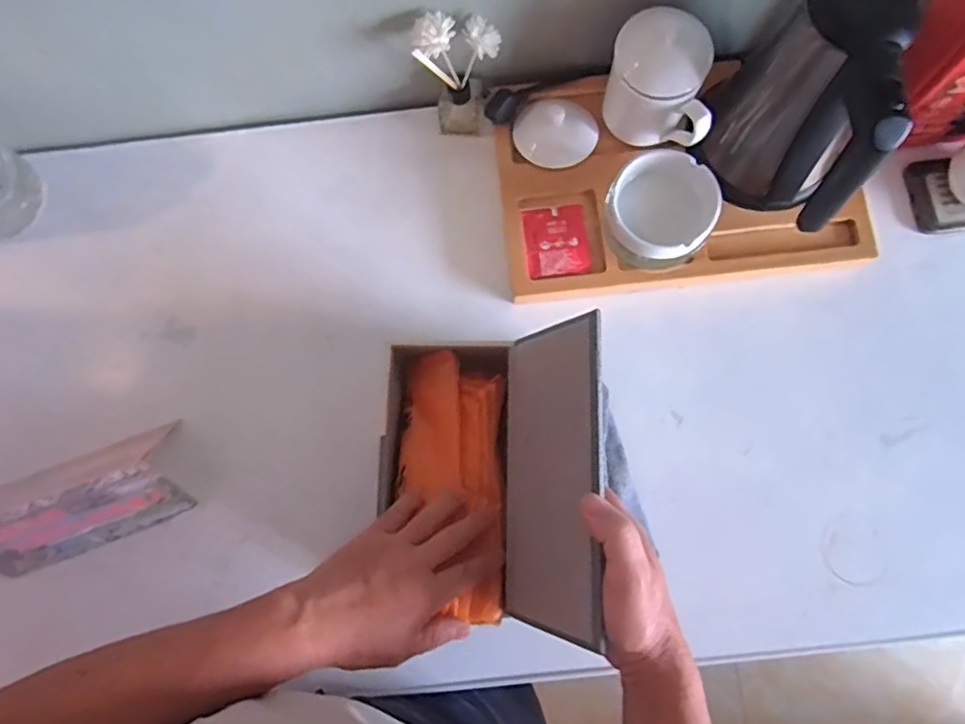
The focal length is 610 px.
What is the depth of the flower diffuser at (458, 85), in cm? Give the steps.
Opposite edges: (446, 13), (446, 134)
Physical span ~ 12.2 cm
Apparent span = 134 - 13 = 121 px
Distance from the camera = focal length * physical span / apparent span = 610 * 12.2 / 121 = 61.5 cm
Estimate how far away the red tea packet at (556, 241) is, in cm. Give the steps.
Opposite edges: (553, 206), (561, 277)
Physical span ~ 7.2 cm
Apparent span = sqrt((561 - 553)**2 + (277 - 206)**2) = 71 px
Distance from the camera = focal length * physical span / apparent span = 610 * 7.2 / 71 = 61.9 cm
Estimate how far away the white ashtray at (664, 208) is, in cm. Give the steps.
Opposite edges: (664, 148), (664, 269)
Physical span ~ 11.6 cm
Apparent span = 269 - 148 = 121 px
Distance from the camera = focal length * physical span / apparent span = 610 * 11.6 / 121 = 58.5 cm
